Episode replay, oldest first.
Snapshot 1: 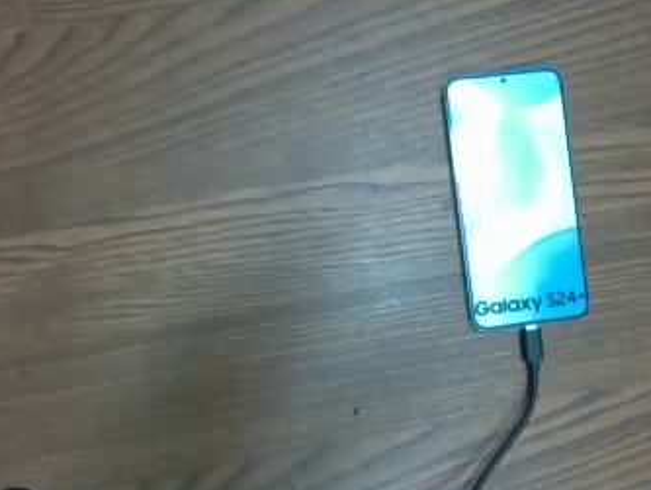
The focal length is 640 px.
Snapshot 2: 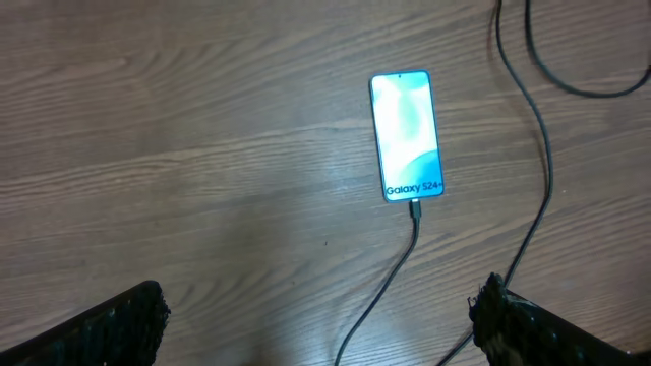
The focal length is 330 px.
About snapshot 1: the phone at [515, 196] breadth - 7.6 cm
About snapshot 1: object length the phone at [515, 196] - 15.9 cm
